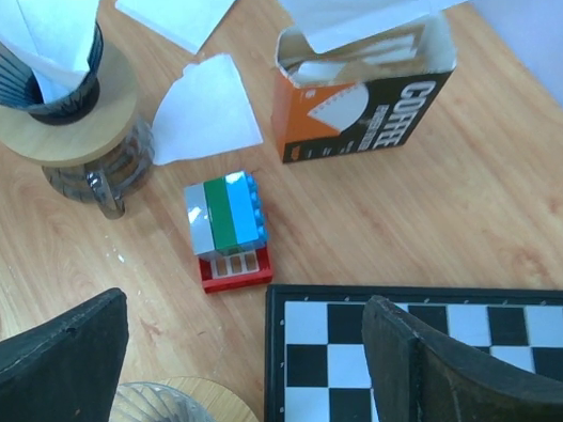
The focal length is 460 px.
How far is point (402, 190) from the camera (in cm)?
47.2
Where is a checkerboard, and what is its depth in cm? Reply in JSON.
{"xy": [551, 331], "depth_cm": 40.1}
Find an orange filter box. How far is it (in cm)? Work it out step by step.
Position in the image: (356, 93)
Edge pixels: (273, 96), (446, 80)
Size in the image = √((446 - 273)² + (96 - 80)²) = 174 px
Real size ≈ 14.2 cm
Depth = focal length × real size / size in the image = 460 × 14.2 / 174 = 37.5 cm
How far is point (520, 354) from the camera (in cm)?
39.5
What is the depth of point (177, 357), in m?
0.418
